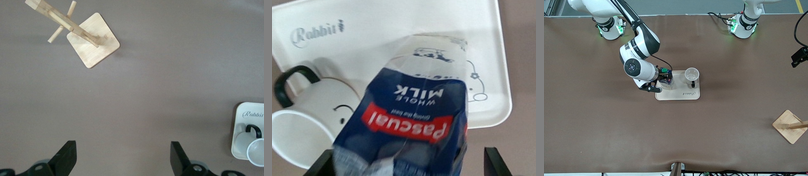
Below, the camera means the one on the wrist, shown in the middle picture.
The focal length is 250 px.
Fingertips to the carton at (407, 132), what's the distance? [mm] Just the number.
37
